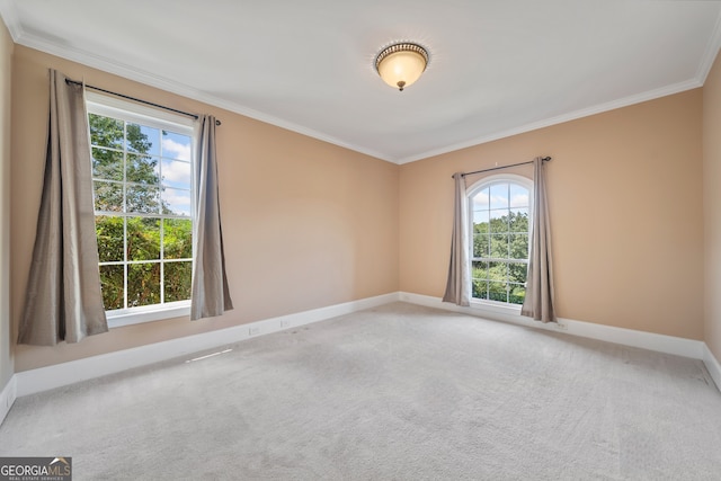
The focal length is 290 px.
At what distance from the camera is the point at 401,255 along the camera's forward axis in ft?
18.8

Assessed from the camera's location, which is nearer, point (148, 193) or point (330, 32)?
point (330, 32)

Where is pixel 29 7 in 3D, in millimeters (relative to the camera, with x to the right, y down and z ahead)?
(-2319, -1635, 2016)

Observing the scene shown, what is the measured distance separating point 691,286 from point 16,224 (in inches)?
244

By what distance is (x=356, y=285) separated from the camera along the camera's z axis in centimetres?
497

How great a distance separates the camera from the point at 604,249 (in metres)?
3.49

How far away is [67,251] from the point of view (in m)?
2.35

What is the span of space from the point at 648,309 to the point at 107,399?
17.3 ft

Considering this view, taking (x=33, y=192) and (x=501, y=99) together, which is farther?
(x=501, y=99)

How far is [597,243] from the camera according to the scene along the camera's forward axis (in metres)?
3.53

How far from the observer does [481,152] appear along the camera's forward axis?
4574 millimetres

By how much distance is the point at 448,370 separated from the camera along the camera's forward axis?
2730 mm

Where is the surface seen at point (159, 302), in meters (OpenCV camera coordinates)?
(-2.13, 0.66, 3.04)

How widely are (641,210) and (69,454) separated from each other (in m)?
5.33

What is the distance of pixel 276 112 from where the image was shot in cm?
366

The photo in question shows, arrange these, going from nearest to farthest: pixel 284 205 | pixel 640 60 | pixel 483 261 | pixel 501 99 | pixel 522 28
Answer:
pixel 522 28 < pixel 640 60 < pixel 501 99 < pixel 284 205 < pixel 483 261

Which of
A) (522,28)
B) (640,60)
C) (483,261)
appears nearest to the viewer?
(522,28)

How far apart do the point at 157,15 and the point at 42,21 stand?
35.9 inches

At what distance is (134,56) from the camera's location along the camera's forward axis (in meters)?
2.57

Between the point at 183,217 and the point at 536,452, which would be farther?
the point at 183,217

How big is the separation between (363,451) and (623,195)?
390 cm

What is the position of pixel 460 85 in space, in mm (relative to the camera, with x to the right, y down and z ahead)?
(1030, -1607, 2971)

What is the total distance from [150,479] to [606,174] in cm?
495
